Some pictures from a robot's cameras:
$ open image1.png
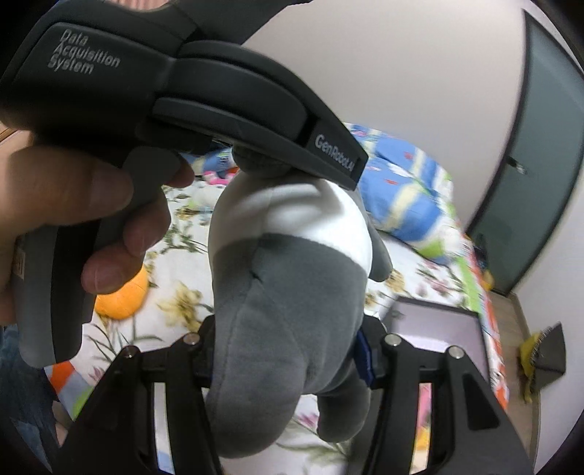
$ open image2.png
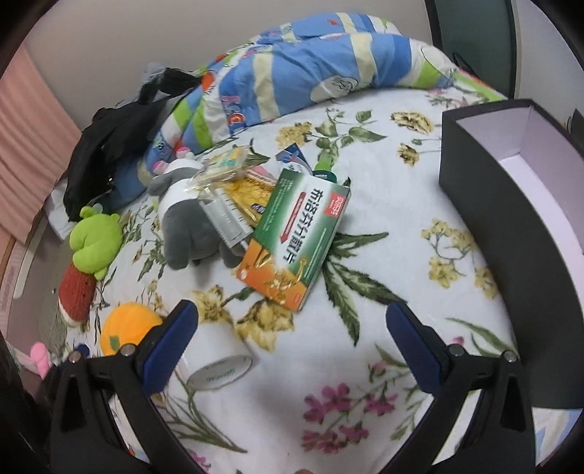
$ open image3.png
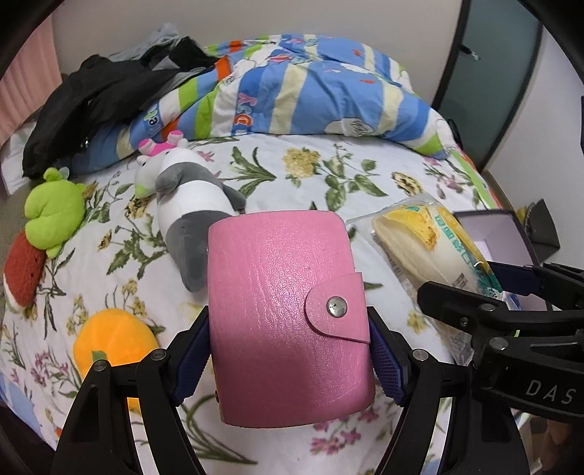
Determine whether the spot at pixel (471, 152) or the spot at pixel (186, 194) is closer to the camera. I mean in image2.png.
the spot at pixel (471, 152)
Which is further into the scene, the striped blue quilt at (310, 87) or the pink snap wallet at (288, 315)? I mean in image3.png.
the striped blue quilt
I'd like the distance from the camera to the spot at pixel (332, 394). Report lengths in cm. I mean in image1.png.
Somewhere near 11.8 cm.
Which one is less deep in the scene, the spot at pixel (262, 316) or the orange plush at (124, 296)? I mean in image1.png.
The spot at pixel (262, 316), I think.
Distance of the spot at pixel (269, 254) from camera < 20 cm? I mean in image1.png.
yes
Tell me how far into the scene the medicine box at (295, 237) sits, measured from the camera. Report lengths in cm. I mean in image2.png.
About 23.9 cm.
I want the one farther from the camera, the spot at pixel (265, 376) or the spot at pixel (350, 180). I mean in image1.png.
The spot at pixel (350, 180), I'd say.
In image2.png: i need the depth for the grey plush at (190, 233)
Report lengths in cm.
27.2 cm, roughly.
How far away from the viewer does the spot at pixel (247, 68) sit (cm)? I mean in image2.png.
I'd say 42.1 cm.
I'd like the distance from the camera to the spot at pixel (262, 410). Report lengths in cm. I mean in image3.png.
7.8 cm from the camera.
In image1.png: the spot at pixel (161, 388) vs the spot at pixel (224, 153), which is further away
The spot at pixel (224, 153) is the more distant one.
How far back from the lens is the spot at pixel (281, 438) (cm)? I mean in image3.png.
I'd estimate 20.6 cm.
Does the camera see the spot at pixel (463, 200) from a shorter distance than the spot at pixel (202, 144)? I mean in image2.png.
yes
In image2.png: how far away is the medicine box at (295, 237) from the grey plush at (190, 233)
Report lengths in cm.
roughly 14.2 cm
